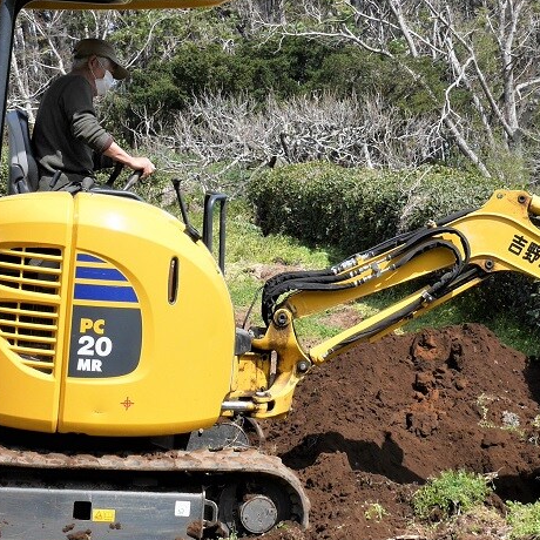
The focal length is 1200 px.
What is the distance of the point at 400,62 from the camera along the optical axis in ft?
98.8

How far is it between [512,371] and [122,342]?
5216mm

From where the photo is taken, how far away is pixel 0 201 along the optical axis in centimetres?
679

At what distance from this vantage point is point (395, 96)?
31201mm

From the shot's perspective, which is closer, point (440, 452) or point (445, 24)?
point (440, 452)

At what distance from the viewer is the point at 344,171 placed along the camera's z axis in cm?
2161

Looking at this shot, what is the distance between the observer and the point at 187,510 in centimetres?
708

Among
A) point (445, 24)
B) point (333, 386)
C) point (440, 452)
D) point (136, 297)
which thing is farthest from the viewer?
point (445, 24)

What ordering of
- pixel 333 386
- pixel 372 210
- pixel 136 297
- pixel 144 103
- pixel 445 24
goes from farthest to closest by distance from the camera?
pixel 144 103
pixel 445 24
pixel 372 210
pixel 333 386
pixel 136 297

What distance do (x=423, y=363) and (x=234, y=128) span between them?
61.3 ft

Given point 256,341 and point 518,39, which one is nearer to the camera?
point 256,341

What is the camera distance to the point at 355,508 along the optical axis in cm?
759

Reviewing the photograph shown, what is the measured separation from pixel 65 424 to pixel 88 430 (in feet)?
0.44

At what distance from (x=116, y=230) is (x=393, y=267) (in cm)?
173

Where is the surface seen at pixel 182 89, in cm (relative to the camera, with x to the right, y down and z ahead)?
(-247, -510, 3412)

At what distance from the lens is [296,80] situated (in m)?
35.5

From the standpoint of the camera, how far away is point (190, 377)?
6873 millimetres

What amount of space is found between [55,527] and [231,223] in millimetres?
17203

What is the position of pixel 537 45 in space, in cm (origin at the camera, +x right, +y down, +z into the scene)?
(746, -628, 3281)

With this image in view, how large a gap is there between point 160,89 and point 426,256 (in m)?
27.6

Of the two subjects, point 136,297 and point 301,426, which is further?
point 301,426

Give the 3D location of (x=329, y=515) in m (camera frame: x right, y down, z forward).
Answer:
(0.37, 1.49, 7.51)

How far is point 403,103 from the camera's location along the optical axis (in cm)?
3015
